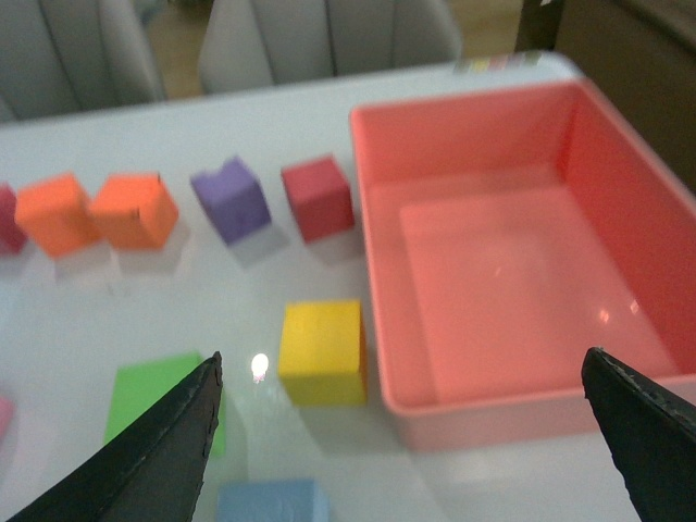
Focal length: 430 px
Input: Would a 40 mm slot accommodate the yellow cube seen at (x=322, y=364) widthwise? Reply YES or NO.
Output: NO
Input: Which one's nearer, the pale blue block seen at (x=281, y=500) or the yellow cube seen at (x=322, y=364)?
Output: The pale blue block
